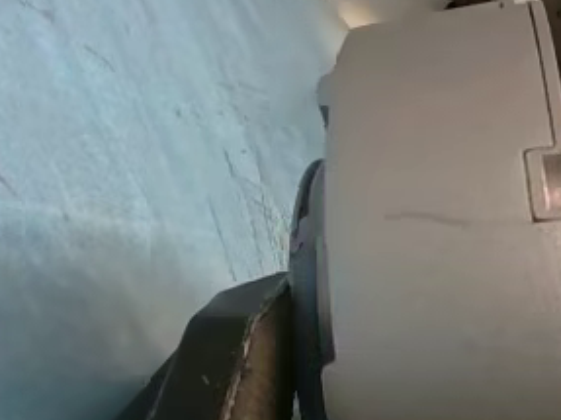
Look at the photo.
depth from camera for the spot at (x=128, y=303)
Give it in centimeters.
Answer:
14.4
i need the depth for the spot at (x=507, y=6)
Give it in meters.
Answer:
0.105
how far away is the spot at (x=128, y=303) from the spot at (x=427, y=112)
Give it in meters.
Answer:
0.073
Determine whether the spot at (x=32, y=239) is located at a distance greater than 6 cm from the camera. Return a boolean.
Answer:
true
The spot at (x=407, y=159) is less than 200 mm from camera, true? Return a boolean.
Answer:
true
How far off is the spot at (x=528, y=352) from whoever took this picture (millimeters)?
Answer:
78
